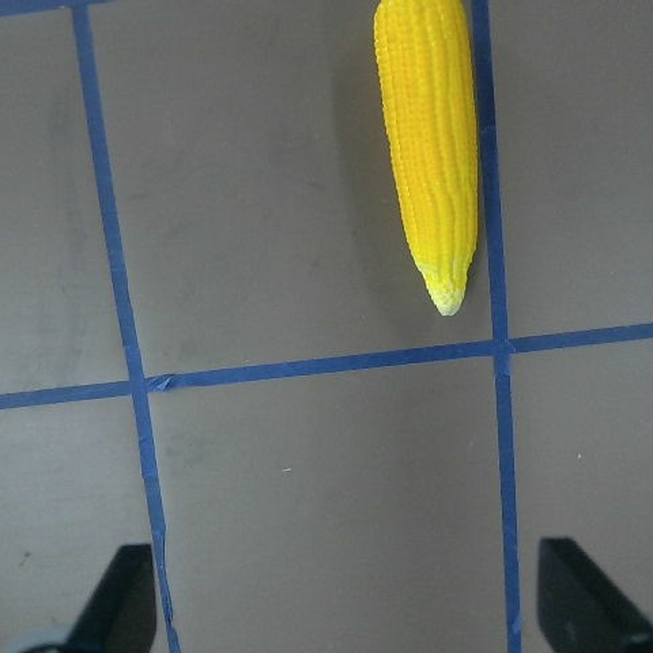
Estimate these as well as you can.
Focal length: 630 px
| the corn seen at column 421, row 34 along-axis offset from fingertips (mm) | 186 |
| the corn seen at column 421, row 34 offset from gripper (L/R) (mm) | right by 51 |
| Vertical fingertip aim correction toward the corn seen at column 421, row 34 (wrist cam) | up |
